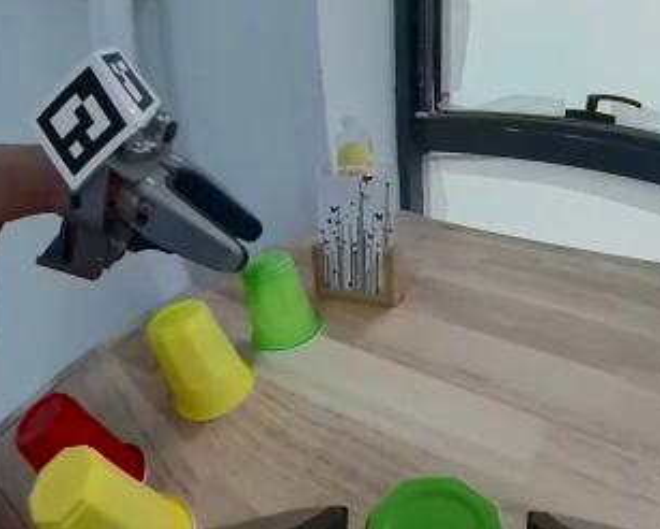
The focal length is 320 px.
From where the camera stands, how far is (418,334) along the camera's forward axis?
29.3cm

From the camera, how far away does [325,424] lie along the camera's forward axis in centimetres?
21.7

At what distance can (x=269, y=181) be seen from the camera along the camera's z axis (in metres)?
0.926

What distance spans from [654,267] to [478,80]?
65.8 centimetres

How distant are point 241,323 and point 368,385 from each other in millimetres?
187

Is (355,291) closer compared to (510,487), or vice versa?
(510,487)

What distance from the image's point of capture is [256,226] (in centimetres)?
33.2

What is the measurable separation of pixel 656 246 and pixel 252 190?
1.075 m

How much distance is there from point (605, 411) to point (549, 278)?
0.725 feet

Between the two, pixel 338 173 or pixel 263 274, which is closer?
pixel 263 274

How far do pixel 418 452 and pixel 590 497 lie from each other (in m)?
0.113

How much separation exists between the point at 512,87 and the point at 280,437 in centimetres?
89.8

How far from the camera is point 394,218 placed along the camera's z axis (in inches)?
13.31

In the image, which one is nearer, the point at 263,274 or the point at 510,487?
the point at 510,487

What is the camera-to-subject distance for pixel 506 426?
0.572 feet

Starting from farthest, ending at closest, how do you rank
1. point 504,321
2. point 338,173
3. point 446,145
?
point 446,145
point 338,173
point 504,321

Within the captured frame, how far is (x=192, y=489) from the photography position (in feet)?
0.625

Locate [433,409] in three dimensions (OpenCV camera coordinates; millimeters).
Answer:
(70, 102, 205)

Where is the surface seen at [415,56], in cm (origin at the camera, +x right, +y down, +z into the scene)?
(18.3, -54.0, 78.8)

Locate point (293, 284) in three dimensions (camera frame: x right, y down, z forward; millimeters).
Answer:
(-34, 18, 309)

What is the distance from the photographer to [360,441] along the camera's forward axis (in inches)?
7.71

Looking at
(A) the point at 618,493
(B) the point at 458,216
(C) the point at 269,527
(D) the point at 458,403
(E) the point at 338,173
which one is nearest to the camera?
(C) the point at 269,527

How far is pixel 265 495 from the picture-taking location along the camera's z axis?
0.175 meters
